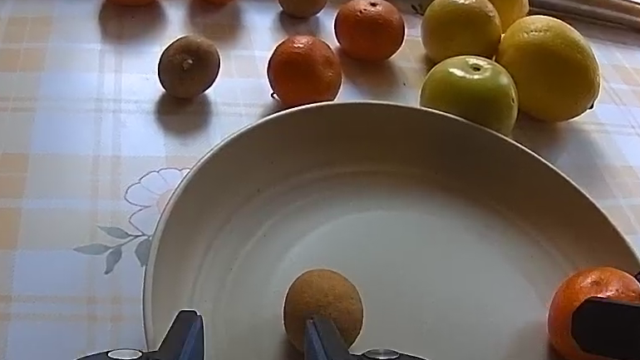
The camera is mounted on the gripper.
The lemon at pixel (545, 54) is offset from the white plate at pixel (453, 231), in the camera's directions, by 2.7in right, 3.4in up and 1.8in forward.
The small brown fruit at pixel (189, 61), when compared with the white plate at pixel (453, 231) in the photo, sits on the left.
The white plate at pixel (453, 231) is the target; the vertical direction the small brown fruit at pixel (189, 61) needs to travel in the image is down.
